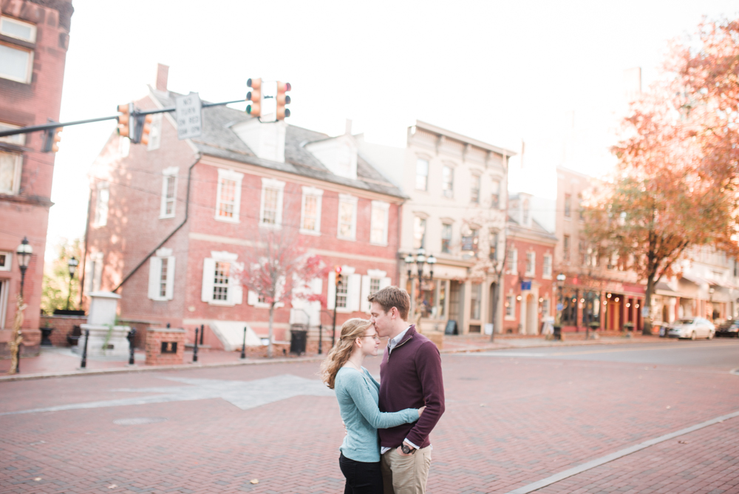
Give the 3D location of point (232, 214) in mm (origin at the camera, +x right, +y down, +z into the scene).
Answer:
(-6082, -1459, 27234)

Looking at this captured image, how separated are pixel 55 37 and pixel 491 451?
772 inches

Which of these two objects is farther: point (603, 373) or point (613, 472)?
point (603, 373)

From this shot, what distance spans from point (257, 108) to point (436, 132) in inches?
977

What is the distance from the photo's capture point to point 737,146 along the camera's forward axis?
16016mm

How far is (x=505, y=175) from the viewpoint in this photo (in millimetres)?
40906

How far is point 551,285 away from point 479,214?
382 inches

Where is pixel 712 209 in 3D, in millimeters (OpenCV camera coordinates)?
(11097, -1206, 19844)

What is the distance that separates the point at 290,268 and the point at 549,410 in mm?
13285

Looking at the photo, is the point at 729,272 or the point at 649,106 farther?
the point at 729,272

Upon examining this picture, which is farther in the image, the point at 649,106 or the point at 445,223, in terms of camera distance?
the point at 445,223

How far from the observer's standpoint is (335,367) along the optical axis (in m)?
3.91

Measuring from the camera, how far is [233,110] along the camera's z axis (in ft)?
106

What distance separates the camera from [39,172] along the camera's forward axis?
1980 cm

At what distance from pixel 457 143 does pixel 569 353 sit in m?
15.7

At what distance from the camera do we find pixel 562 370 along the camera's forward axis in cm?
1908

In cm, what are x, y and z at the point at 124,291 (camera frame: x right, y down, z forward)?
(-1165, 213, 2919)

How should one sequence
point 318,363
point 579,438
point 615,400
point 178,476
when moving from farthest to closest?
point 318,363
point 615,400
point 579,438
point 178,476

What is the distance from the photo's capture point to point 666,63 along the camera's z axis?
19.5 meters

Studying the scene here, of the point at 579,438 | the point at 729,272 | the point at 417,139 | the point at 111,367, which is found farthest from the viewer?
the point at 729,272

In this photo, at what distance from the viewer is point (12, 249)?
1920 centimetres

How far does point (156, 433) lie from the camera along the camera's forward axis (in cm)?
899

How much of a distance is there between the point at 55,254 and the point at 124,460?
1523 inches
